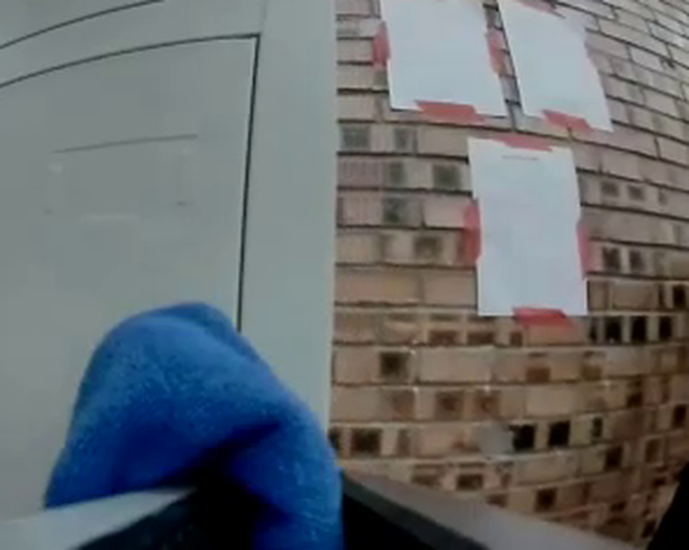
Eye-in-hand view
- Estimate depth: the surface at (x=295, y=12). Measure in cm. Leave out the unit.
= 13.1
- Find the depth of the surface at (x=156, y=414). Measure in cm. Leave out the unit.
= 7.5
- Q: distance between the surface at (x=156, y=414) and the surface at (x=578, y=124) (cm)? Leave out the unit.
= 82.9
- Is the surface at (x=293, y=40) further back in the scene than the surface at (x=506, y=333)? Answer yes or no.
= No
- Please report the distance between the lens and the surface at (x=578, y=124). Measure in cm. Leave out the unit.
= 62.8
- Using depth, how far is the surface at (x=295, y=12) from the surface at (x=293, y=40) (cm)? Leave out the unit.
= 1.7
